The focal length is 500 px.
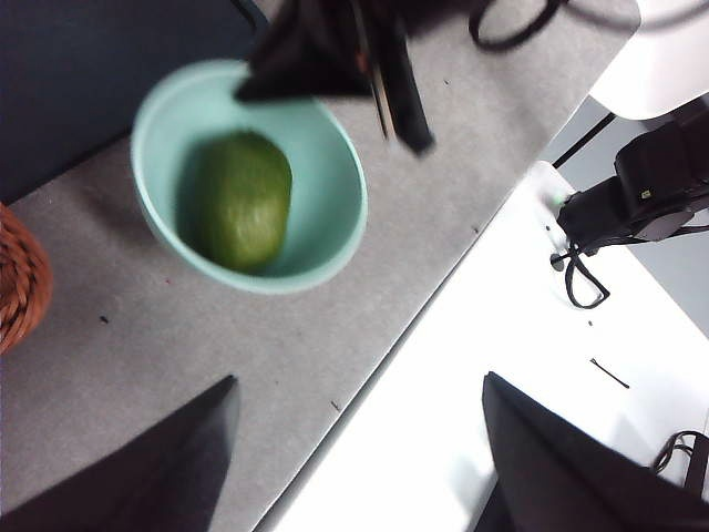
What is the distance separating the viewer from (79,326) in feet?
0.954

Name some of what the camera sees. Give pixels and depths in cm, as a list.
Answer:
- avocado [245, 202]: 27.3 cm

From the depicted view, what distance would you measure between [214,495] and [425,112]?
1.427ft

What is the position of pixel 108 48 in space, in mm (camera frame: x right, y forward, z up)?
(-176, 349, 151)

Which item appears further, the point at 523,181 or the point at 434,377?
the point at 523,181

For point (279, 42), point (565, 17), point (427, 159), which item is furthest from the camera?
point (565, 17)

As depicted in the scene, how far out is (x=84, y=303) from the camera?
29.6cm

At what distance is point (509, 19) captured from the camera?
1.966ft

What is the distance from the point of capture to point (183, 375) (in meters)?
0.310

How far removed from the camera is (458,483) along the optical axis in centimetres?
37.7

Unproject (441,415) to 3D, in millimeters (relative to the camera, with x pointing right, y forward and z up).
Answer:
(61, 389, -115)

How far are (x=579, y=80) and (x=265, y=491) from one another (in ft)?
1.949

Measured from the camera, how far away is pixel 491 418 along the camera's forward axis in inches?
4.41

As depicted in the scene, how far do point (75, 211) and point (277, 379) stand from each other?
16.3cm

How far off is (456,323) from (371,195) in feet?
0.424

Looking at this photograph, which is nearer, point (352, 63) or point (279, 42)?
point (352, 63)

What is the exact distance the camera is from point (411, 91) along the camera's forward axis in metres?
0.236

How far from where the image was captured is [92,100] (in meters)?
0.333
